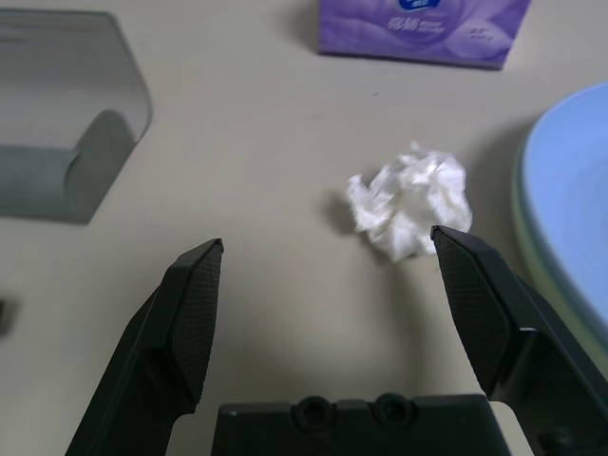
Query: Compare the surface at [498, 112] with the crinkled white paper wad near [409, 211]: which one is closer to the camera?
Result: The crinkled white paper wad near [409, 211].
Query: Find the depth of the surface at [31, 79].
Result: 213 millimeters.
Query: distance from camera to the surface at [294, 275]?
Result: 144 millimeters.
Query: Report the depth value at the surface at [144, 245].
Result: 150 millimeters.
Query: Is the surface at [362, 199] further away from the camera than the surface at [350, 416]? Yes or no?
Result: Yes.
